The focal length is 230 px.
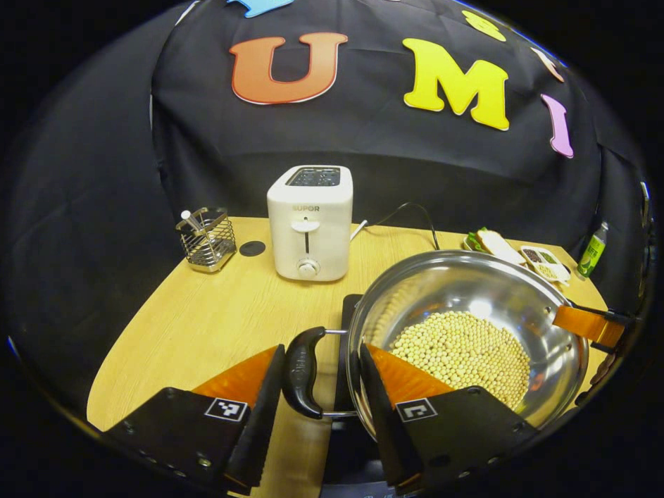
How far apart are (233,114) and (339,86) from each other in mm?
274

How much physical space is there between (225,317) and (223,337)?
37 mm

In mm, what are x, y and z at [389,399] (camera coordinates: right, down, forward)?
(25, 73, 74)

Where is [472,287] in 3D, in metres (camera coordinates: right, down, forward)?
(0.160, 0.048, 0.218)

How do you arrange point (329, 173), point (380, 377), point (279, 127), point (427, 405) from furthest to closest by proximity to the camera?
1. point (279, 127)
2. point (329, 173)
3. point (380, 377)
4. point (427, 405)

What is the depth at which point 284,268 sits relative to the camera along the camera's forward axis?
0.343 meters

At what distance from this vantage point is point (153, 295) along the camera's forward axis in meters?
0.295

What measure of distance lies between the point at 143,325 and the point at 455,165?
774 mm

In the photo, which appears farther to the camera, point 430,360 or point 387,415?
point 430,360

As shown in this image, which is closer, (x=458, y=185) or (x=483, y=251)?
(x=483, y=251)

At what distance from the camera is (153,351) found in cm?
20.6

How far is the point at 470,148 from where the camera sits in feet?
1.528

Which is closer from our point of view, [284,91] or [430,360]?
[430,360]

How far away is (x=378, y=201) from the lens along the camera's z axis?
22.36 inches

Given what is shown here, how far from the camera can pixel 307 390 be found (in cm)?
9.9

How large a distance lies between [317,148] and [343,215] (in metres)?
0.312

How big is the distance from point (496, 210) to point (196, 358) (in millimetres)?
790

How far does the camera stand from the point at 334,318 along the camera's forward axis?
0.970ft

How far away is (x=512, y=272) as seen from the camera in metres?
0.201

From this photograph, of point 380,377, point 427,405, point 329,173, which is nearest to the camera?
point 427,405

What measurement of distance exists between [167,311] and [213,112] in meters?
0.545

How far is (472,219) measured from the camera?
1.862 ft

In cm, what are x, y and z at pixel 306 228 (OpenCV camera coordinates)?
(-3.2, -3.0, 28.6)
